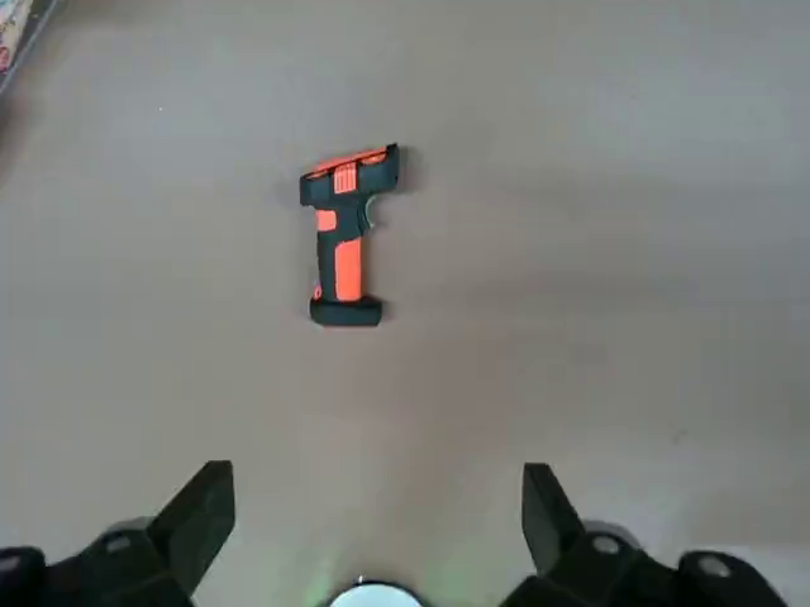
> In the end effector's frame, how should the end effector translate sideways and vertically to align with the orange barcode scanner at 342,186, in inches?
2.4 left, then 5.1 up
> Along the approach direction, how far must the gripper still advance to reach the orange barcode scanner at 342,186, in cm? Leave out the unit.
34.1
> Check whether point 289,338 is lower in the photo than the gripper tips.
no
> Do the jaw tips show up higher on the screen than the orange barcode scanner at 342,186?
no
